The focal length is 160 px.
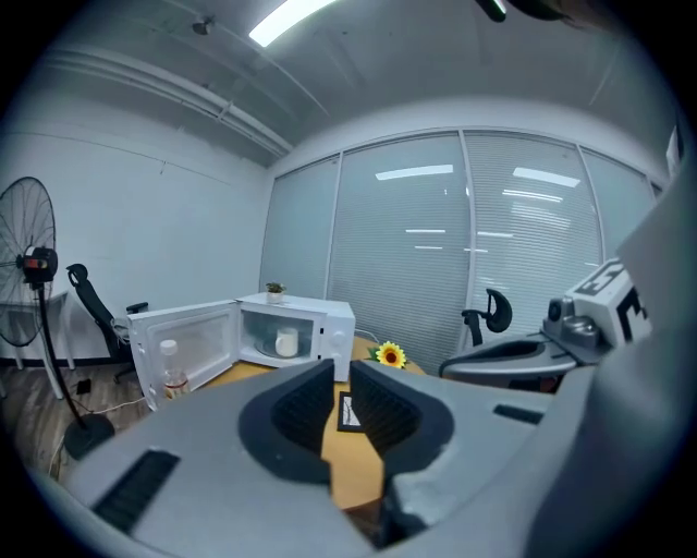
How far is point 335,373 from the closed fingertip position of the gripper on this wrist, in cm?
50.0

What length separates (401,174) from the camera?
1.15 meters

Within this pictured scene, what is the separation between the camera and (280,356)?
568 millimetres

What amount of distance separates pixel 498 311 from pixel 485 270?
0.38 m

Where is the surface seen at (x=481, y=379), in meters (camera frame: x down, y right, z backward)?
(0.076, 0.102, -0.093)

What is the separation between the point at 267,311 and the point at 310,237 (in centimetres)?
118.6

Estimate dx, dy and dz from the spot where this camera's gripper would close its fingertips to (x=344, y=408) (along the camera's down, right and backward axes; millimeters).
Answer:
(320, -19, -295)

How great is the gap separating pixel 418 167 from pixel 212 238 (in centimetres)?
220.4

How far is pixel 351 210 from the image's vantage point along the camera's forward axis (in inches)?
54.08

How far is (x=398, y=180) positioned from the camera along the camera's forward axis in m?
1.17

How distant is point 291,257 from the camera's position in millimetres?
1721

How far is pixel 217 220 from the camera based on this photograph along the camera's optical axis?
1.58m

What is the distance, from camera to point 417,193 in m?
1.09

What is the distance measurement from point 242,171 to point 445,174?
239.3cm

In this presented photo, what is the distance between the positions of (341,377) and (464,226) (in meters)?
1.14

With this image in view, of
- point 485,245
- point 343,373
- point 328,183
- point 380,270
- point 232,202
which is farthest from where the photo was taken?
point 232,202

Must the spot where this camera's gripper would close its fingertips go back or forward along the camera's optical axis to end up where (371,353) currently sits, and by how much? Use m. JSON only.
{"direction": "forward", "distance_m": 0.423}

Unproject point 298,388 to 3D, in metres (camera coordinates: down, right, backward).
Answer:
(0.054, -0.025, -0.071)

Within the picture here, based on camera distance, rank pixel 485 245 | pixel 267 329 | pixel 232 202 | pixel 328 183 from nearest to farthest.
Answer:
pixel 267 329 < pixel 485 245 < pixel 328 183 < pixel 232 202

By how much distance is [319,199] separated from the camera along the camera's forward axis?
5.139 ft

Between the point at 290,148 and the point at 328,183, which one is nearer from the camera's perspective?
the point at 328,183

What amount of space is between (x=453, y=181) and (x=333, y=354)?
52.11 inches

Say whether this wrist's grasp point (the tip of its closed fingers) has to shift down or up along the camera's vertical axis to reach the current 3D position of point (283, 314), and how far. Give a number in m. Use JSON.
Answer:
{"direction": "down", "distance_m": 0.069}

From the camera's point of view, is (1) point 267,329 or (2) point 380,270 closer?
(1) point 267,329

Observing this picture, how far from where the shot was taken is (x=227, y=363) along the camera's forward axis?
465mm

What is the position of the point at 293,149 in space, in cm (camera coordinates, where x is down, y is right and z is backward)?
(-178.1, -75.3, -184.8)

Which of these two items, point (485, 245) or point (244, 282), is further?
point (244, 282)
